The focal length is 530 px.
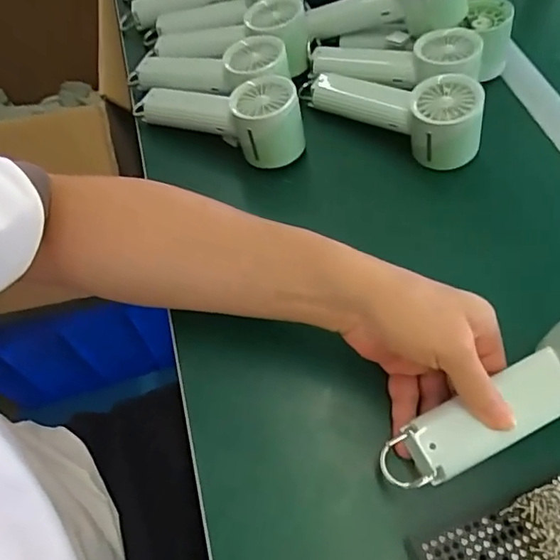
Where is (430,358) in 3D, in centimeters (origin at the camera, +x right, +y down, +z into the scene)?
(9.5, 4.9, 33.0)

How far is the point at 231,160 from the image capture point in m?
0.53

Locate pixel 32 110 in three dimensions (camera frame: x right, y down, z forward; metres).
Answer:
(-0.499, -0.342, 1.059)

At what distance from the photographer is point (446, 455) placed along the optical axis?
0.33m

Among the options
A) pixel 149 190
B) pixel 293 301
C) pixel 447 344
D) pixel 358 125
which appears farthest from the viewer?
pixel 358 125

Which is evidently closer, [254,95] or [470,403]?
[470,403]

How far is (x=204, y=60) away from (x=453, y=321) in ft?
1.27

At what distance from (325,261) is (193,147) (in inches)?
10.51

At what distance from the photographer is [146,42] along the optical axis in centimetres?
62.1

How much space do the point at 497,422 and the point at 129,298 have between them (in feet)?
0.91

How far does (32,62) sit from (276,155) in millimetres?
747

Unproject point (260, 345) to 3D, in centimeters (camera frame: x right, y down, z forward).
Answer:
(-1.5, 5.1, 40.8)

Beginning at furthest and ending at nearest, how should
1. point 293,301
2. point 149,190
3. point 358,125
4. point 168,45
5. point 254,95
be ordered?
point 168,45 → point 358,125 → point 254,95 → point 149,190 → point 293,301

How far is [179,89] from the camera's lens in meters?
0.55

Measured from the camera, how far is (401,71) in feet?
1.73

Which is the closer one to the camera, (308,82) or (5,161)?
(5,161)

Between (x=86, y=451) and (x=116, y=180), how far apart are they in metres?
0.27

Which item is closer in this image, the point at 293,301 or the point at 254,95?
the point at 293,301

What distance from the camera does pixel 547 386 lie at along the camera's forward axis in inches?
13.55

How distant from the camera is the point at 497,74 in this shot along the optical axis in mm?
558

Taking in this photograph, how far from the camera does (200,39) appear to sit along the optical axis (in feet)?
1.89

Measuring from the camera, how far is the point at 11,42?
987 millimetres

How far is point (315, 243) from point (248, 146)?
0.619 ft
